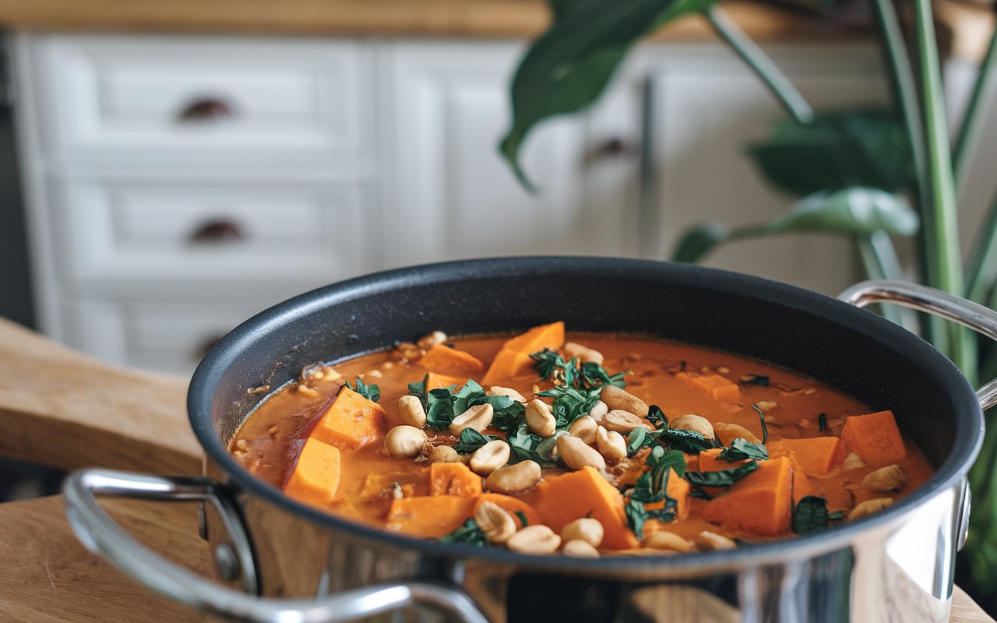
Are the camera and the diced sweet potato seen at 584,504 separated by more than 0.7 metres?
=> no
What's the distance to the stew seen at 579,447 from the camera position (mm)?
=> Roughly 533 millimetres.
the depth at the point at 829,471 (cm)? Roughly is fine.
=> It's 56 centimetres away.
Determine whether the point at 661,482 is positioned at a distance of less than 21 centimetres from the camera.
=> no
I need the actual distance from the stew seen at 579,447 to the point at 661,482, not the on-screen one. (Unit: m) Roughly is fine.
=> It's about 0.03 metres.
